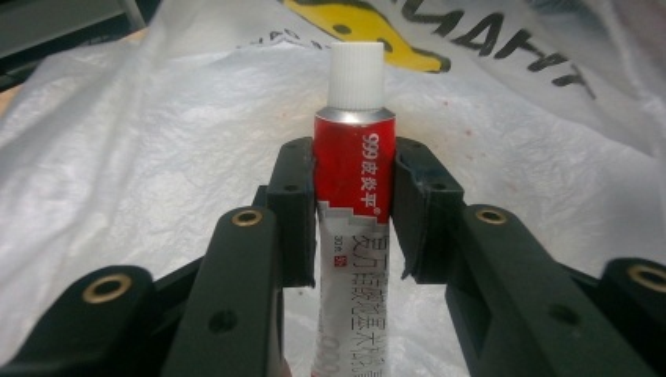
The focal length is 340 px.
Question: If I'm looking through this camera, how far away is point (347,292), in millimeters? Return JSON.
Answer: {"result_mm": 103}

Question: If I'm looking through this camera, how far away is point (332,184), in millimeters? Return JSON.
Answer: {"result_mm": 92}

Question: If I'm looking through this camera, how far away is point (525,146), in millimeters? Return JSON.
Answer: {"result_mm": 257}

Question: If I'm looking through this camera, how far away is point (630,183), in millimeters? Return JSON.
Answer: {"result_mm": 233}

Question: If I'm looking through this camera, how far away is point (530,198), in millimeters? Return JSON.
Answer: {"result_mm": 225}

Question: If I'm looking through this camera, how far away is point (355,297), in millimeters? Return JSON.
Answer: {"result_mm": 105}

